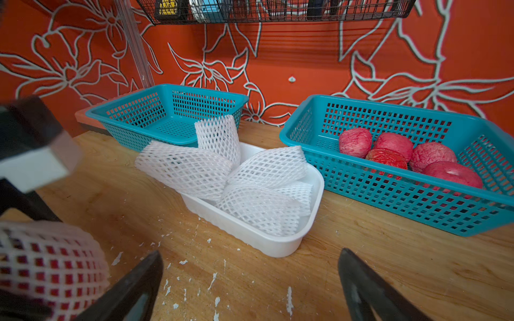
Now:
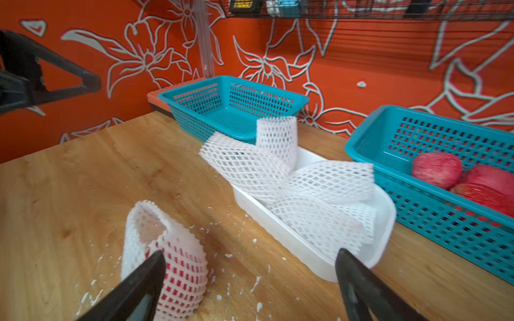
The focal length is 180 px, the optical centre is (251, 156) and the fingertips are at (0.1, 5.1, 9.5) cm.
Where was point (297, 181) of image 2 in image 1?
[241, 174]
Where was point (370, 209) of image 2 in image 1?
[306, 185]
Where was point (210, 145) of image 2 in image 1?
[146, 155]
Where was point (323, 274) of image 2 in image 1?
[272, 253]
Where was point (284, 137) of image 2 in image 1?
[224, 135]
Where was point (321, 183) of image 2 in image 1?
[261, 171]
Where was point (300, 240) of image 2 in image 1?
[248, 228]
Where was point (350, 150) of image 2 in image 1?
[283, 137]
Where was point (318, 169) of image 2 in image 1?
[257, 159]
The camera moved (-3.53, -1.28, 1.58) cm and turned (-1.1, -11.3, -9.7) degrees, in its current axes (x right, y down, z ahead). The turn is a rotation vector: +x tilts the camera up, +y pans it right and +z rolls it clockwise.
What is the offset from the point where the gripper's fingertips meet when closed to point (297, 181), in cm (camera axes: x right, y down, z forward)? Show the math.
In image 1: (241, 174)
Lens distortion: small
With the camera's turn undone = (241, 174) rotated by (1.1, 11.3, 9.7) degrees = (274, 172)
Parallax in x = 274 - 297 = -23 px
Pixels from centre = 274 - 251 = 23 px
Depth = (focal length × move right - pixels from centre × move ahead) / parallax = (180 × (-3.53) - 23 × 1.58) / (-23) = (-635.4 - 36.34) / (-23) = -671.74 / (-23) = 29.2 cm
Right of the camera ≈ 7.4 cm
Down from the camera ≈ 3.8 cm
From the fingertips = (right, down, depth) - fingertips = (7.4, 3.8, 29.2) - (0.1, 5.1, 9.5) = (7.3, -1.3, 19.7) cm
Between the fingers? no
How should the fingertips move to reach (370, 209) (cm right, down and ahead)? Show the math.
In image 1: (306, 185)
Lens distortion: small
With the camera's turn undone = (306, 185) rotated by (1.1, 11.3, 9.7) degrees = (341, 196)
Parallax in x = 341 - 370 = -29 px
Pixels from centre = 341 - 251 = 90 px
Depth = (focal length × move right - pixels from centre × move ahead) / parallax = (180 × (-3.53) - 90 × 1.58) / (-29) = (-635.4 - 142.2) / (-29) = -777.6 / (-29) = 26.8 cm
Right of the camera ≈ 17.7 cm
Down from the camera ≈ 7.3 cm
From the fingertips = (right, down, depth) - fingertips = (17.7, 7.3, 26.8) - (0.1, 5.1, 9.5) = (17.6, 2.2, 17.3) cm
Between the fingers? no
